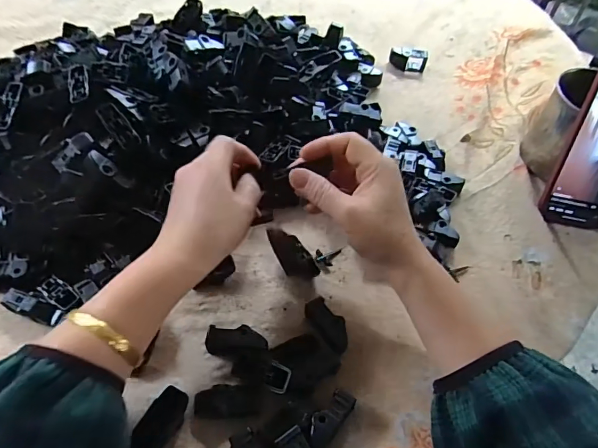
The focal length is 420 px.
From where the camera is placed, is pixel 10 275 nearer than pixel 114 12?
Yes

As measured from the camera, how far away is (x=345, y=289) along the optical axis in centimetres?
38.5

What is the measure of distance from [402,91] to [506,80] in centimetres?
15.5

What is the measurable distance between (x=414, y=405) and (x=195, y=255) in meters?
0.20

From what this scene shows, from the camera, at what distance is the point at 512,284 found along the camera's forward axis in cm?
39.4

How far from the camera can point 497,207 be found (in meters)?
0.46

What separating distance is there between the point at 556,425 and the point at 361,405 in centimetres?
13.6

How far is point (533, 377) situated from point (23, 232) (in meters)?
0.42

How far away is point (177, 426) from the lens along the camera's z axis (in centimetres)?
30.0

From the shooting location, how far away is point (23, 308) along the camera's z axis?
35.1 centimetres

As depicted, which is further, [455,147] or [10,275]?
[455,147]

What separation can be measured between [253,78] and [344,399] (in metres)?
0.34

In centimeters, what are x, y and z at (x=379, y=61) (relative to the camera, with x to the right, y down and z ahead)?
(11.8, -22.4, 63.7)

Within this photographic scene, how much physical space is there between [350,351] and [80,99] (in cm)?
33.6

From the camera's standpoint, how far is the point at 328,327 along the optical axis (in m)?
0.34

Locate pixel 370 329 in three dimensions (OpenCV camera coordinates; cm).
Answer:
(6.4, 9.5, 36.2)

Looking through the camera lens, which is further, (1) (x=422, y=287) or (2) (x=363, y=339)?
(2) (x=363, y=339)

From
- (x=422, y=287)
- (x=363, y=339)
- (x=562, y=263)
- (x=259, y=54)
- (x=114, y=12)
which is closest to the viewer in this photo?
(x=422, y=287)

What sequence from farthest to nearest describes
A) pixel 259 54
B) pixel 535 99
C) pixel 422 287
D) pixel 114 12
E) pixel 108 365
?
pixel 114 12
pixel 535 99
pixel 259 54
pixel 422 287
pixel 108 365

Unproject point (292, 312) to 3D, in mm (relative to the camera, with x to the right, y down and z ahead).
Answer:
(-5, 81, 370)

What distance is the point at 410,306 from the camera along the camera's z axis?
0.31 meters

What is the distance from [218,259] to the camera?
0.31 m

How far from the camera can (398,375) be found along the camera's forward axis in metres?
0.33
